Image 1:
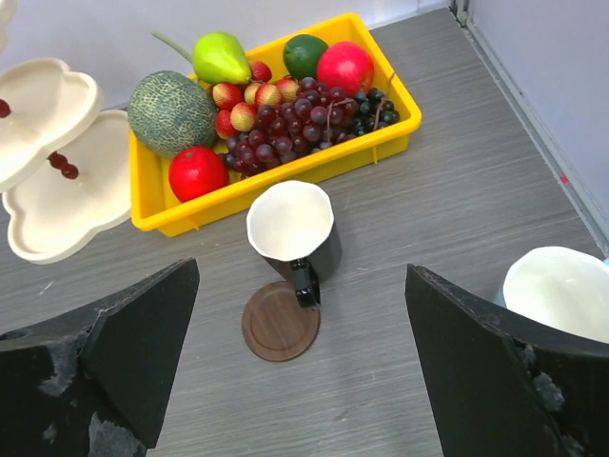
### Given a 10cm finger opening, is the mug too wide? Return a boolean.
false

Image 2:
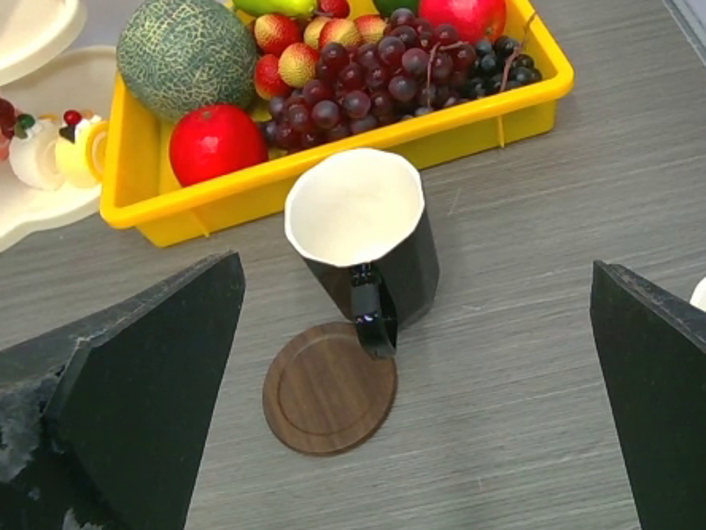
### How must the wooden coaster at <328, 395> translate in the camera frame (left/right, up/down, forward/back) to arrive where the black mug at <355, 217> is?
2.0cm to the right / 11.6cm up / 2.4cm back

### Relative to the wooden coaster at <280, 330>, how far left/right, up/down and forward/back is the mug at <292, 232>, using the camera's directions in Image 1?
1.5cm to the right / 10.7cm up / 4.9cm back

